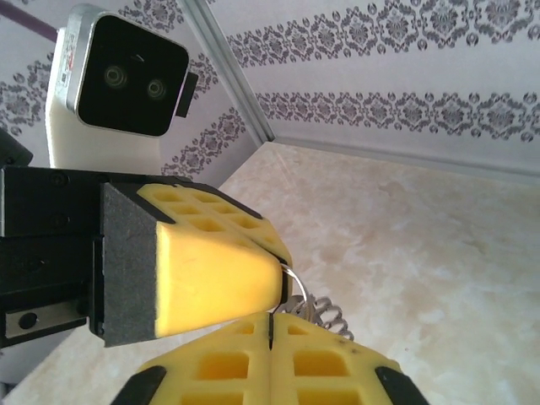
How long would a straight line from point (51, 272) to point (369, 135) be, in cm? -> 57.6 centimetres.
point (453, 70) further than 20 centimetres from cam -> Yes.
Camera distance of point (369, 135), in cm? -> 61.0 centimetres.
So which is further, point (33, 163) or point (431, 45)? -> Point (33, 163).
